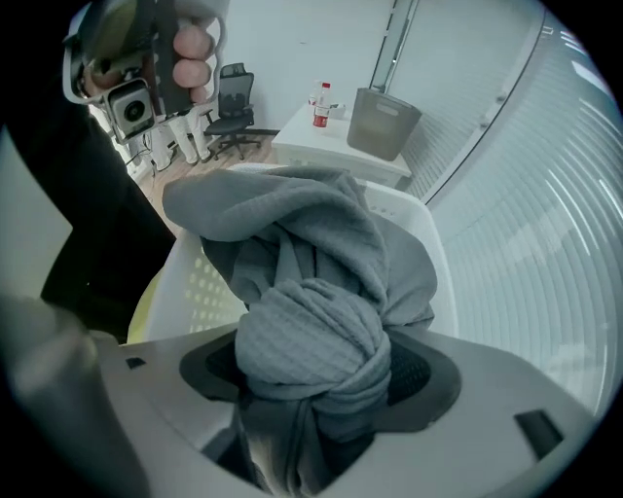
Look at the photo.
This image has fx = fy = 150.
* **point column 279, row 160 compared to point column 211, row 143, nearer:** Point column 279, row 160
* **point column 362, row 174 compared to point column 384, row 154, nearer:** Point column 384, row 154
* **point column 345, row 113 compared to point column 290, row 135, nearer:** Point column 290, row 135
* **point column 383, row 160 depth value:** 53.0 centimetres
